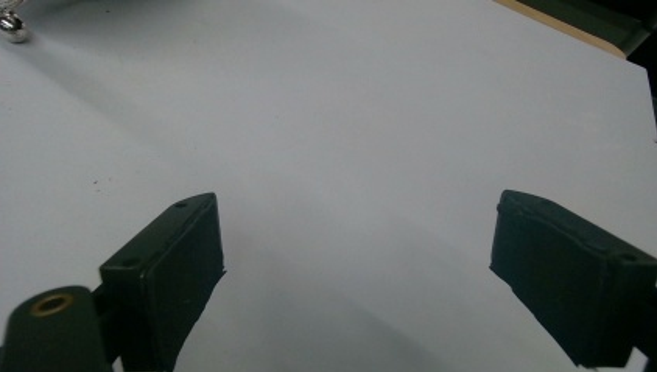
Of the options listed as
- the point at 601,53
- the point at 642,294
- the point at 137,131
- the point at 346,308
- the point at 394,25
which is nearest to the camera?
the point at 642,294

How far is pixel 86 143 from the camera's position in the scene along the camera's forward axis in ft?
0.470

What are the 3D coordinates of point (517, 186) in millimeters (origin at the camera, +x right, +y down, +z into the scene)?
(106, 0, 189)

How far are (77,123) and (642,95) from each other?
42.1 centimetres

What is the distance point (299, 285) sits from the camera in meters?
0.128

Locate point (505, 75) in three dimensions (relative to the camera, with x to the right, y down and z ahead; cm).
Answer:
(13.7, -8.6, 26.1)

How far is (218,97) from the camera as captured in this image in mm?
177

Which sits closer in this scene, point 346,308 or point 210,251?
point 210,251

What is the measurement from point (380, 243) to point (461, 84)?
0.495 feet

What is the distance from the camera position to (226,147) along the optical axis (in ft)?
0.521

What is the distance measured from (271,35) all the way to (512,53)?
20.5 centimetres

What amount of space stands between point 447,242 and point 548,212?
78 mm

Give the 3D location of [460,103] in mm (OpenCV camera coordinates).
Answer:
(87, -55, 224)

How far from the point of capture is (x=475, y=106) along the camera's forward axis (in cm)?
22.6

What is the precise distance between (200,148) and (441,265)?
0.120 metres

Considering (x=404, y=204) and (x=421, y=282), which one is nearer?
(x=421, y=282)

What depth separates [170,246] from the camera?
2.68 inches

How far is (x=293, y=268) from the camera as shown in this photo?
131 millimetres

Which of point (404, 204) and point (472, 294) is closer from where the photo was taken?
point (472, 294)

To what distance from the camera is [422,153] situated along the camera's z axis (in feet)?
0.611

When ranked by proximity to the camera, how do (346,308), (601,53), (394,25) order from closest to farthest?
1. (346,308)
2. (394,25)
3. (601,53)

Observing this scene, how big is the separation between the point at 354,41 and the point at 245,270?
0.595 feet

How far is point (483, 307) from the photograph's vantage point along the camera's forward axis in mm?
140
